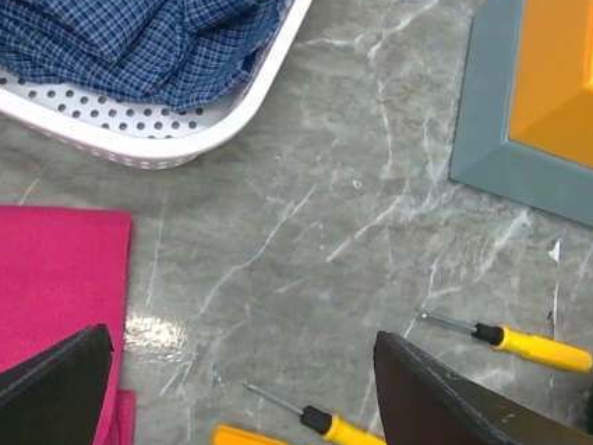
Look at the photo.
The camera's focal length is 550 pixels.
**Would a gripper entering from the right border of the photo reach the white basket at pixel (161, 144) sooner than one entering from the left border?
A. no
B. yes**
A

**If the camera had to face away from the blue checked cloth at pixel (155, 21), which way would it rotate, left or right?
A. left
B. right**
B

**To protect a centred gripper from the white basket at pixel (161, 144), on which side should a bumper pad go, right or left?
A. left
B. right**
A

